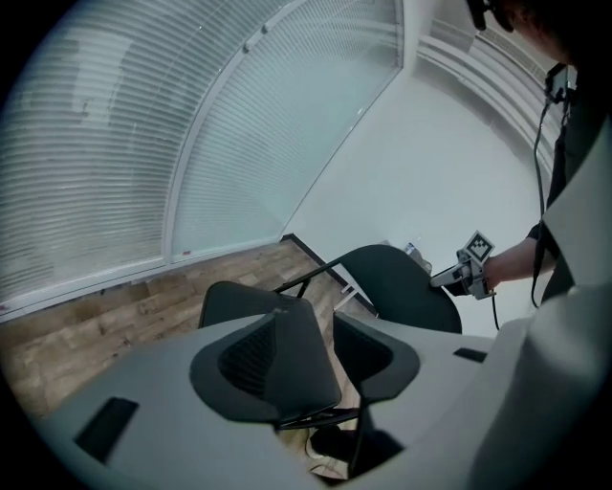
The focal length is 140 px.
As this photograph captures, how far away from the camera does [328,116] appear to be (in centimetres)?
80.6

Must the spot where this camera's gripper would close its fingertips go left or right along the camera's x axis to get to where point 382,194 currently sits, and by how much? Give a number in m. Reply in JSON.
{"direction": "right", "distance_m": 0.764}

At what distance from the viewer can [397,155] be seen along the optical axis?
1162 mm

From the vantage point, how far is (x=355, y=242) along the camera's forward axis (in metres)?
1.583

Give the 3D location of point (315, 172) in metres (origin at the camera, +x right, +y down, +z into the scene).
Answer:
(0.079, -0.670, 1.252)

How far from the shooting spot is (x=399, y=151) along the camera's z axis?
3.749 ft

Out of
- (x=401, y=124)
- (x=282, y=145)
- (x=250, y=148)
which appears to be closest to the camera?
(x=250, y=148)

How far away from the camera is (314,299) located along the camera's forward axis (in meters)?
1.275

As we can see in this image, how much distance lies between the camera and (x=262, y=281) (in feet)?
3.506

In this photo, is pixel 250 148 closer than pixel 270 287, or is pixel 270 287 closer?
pixel 250 148

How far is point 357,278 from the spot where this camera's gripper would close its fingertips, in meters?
0.385

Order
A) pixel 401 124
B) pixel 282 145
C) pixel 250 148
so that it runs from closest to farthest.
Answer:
1. pixel 250 148
2. pixel 282 145
3. pixel 401 124

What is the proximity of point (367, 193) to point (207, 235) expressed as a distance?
1.468 metres

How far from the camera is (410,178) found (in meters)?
1.166

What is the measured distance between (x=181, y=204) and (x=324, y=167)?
122.3 centimetres

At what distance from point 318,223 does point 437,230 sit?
4.277 ft

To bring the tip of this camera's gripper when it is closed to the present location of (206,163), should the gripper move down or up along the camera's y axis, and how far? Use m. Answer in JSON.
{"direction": "up", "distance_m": 0.407}

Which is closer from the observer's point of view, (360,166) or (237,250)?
(237,250)

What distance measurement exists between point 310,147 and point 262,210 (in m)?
0.592

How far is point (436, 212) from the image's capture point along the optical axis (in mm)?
1127

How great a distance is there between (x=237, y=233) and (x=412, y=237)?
1640 mm

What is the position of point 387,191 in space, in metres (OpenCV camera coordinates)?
(0.822, -0.538, 1.300)

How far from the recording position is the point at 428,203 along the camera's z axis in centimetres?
114.2

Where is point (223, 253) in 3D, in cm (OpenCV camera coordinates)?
(-63.4, 6.3, 100.8)

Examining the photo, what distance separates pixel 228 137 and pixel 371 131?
4.680 ft

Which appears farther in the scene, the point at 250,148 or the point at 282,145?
the point at 282,145

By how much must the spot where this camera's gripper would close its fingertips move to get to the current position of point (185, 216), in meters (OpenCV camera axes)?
(-0.611, -0.194, 0.481)
